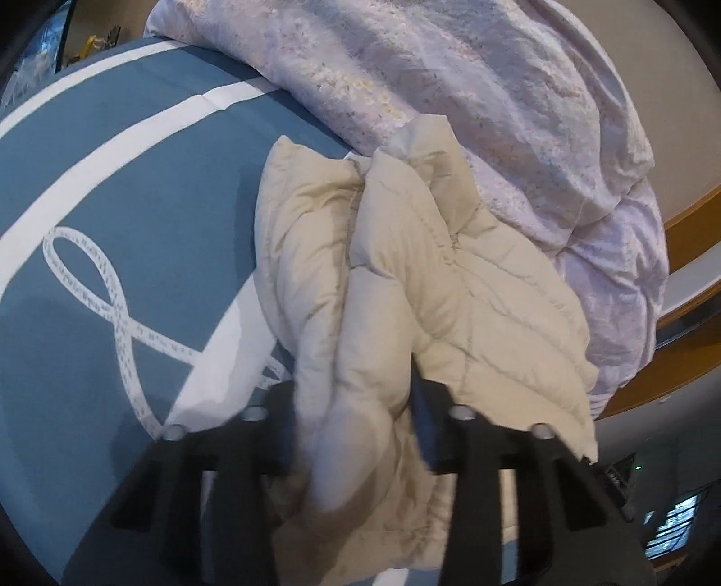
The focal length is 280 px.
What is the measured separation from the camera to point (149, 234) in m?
0.101

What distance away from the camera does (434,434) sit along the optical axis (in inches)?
2.85

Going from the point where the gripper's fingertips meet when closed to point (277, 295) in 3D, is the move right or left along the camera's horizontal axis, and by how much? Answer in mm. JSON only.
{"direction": "left", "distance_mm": 36}

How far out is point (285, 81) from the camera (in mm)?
188

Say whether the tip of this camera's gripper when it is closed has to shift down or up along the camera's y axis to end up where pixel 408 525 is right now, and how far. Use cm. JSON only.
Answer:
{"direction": "down", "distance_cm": 6.6}

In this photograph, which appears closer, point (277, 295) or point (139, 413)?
point (139, 413)

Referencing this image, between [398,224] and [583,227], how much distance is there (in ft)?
1.297

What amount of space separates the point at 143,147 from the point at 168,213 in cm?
5.6

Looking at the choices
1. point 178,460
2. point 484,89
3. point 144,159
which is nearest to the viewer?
point 178,460

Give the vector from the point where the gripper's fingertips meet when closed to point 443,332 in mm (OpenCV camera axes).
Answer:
(43, -16, 4)

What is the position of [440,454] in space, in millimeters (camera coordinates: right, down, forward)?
(23, 44, 66)

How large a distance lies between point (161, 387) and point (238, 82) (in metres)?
0.254

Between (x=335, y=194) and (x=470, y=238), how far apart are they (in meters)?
0.111

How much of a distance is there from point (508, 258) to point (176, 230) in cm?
21.8

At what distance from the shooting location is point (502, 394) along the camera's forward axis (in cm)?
13.6

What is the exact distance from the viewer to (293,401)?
91 millimetres

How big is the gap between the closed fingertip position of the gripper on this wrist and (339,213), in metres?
0.075

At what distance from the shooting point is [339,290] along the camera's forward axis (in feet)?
0.355

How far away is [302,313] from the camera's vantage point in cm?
10.6

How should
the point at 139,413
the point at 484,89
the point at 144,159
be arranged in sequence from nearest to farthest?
the point at 139,413
the point at 144,159
the point at 484,89

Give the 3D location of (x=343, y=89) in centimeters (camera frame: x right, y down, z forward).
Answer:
(-1.4, -17.9, 19.3)

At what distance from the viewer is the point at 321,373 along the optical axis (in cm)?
9.4

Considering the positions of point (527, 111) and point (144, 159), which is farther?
point (527, 111)

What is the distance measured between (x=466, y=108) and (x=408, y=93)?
0.057m

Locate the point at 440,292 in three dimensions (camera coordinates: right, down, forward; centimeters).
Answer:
(4.0, -0.1, 13.1)

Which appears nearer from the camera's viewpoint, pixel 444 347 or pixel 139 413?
pixel 139 413

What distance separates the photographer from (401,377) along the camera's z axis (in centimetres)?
9.4
